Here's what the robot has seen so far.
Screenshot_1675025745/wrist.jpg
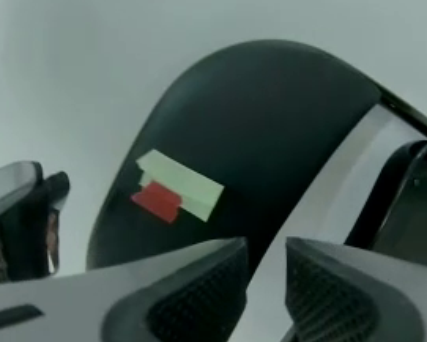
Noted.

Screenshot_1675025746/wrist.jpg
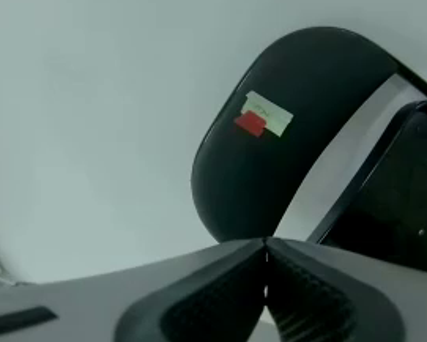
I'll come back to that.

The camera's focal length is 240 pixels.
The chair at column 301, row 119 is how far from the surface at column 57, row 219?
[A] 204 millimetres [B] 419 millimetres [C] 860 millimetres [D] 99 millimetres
[C]

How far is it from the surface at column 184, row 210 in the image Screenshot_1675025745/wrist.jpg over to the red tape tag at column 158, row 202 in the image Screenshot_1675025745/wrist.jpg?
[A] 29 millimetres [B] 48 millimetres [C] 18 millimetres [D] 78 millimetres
[A]

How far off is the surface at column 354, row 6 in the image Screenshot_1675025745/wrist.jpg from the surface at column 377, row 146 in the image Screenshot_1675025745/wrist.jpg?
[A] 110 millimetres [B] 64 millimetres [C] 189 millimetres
[C]

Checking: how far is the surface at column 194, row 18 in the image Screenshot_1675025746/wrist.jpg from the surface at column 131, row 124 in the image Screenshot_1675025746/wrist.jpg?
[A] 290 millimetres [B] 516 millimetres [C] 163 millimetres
[A]

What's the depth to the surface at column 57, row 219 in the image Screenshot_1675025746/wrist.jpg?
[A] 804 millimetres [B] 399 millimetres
[A]

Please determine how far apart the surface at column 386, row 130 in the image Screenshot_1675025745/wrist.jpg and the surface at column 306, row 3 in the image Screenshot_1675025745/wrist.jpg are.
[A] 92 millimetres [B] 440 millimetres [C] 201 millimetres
[C]

